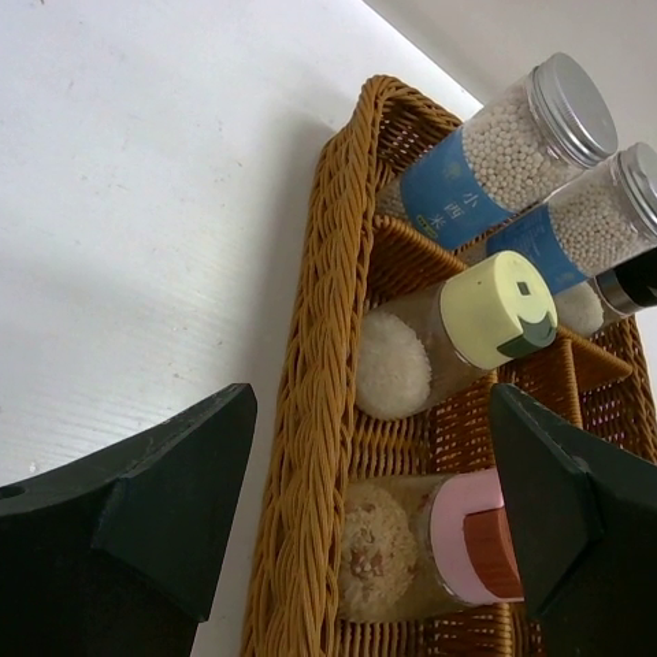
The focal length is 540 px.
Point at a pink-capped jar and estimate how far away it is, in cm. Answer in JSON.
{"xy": [426, 539], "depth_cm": 19.5}
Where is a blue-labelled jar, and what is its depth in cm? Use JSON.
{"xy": [548, 130], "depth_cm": 25.3}
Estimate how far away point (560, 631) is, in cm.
8.8
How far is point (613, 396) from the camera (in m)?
0.423
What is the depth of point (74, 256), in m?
0.232
